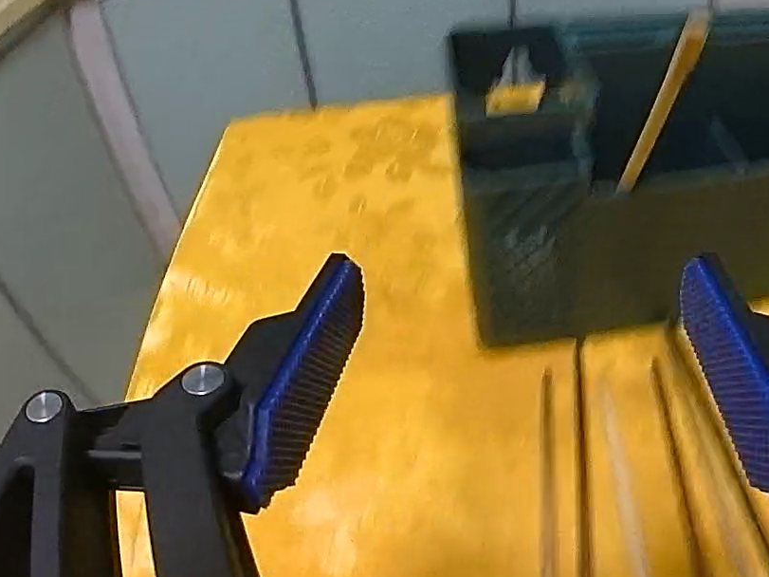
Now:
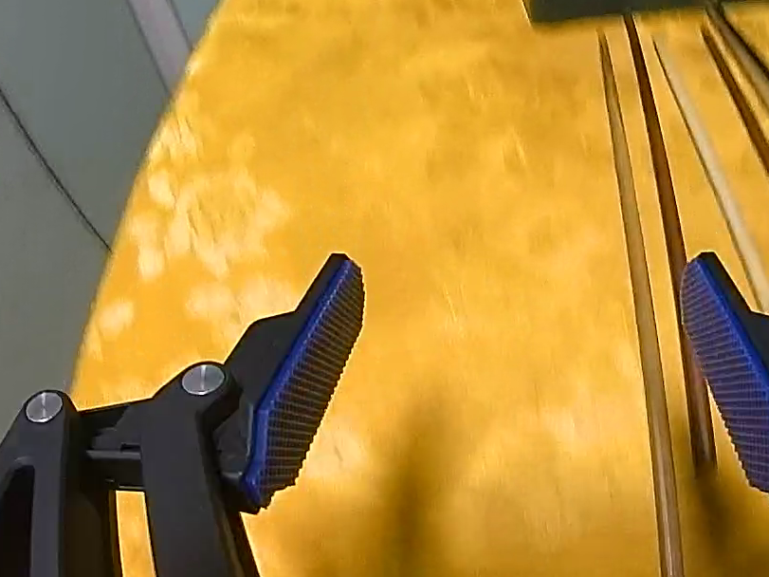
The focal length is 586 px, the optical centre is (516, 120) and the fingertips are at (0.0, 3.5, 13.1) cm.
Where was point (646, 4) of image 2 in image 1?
[599, 326]
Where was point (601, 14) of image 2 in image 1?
[551, 339]
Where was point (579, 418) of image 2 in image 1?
out of view
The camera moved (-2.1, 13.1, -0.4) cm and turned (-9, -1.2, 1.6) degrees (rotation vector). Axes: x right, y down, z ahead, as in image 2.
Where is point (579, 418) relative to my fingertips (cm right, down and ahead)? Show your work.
Same point in image 1: out of view, so can't triangulate
Estimated depth: about 16.4 cm
Right of the camera: about 1.9 cm
Down from the camera: about 9.2 cm
Offset = (right, down, depth) - fingertips = (1.9, 9.2, 16.4) - (0.0, 3.5, 13.1) = (1.9, 5.7, 3.3) cm
Is that point where the fingertips would close? no
